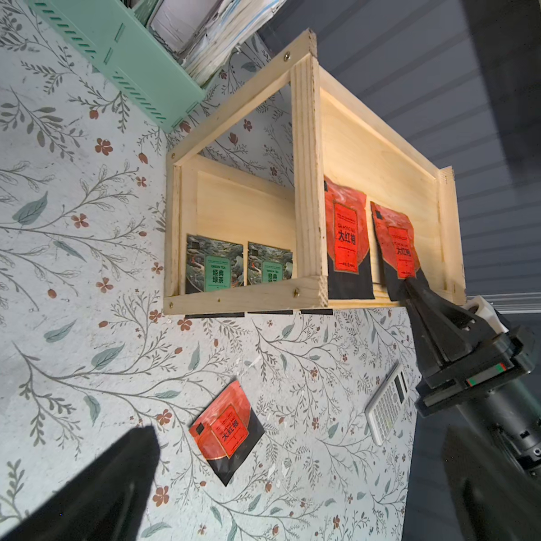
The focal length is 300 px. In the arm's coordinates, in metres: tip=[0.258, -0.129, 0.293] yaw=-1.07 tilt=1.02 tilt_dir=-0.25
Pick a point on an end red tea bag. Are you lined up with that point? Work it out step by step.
End red tea bag: at (226, 431)
Spot straight below the gripper: (72, 374)
Offset right in the image ≈ 0.166 m
Offset up in the image ≈ -0.076 m
Image right, in the arm's axes = (cos(yaw), sin(yaw)) = (cos(-1.07), sin(-1.07)) = (0.480, -0.877)
Image up, in the arm's axes = (-sin(yaw), cos(yaw)) = (0.877, 0.480)
Move = offset right · image right + offset up · image up = 0.166 · (0.480, -0.877) + (-0.076) · (0.877, 0.480) = (0.013, -0.182) m
New position = tip + move = (0.258, -0.129) + (0.013, -0.182) = (0.271, -0.311) m
Length of the move = √(0.013² + (-0.182)²) = 0.182 m
Lined up (within 0.02 m)? 0.182 ≥ 0.02, so no
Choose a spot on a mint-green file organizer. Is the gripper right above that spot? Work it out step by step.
Mint-green file organizer: at (97, 25)
Spot straight below the gripper: (72, 374)
Offset right in the image ≈ -0.030 m, after correcting for the viewing angle (in raw pixels, the point is right of the landing spot)
Offset up in the image ≈ 0.296 m
Image right, in the arm's axes = (cos(yaw), sin(yaw)) = (cos(-1.07), sin(-1.07)) = (0.480, -0.877)
Image up, in the arm's axes = (-sin(yaw), cos(yaw)) = (0.877, 0.480)
Move = offset right · image right + offset up · image up = -0.030 · (0.480, -0.877) + 0.296 · (0.877, 0.480) = (0.245, 0.168) m
New position = tip + move = (0.258, -0.129) + (0.245, 0.168) = (0.503, 0.039) m
Length of the move = √(0.245² + 0.168²) = 0.297 m
Lined up (within 0.02 m)? 0.297 ≥ 0.02, so no
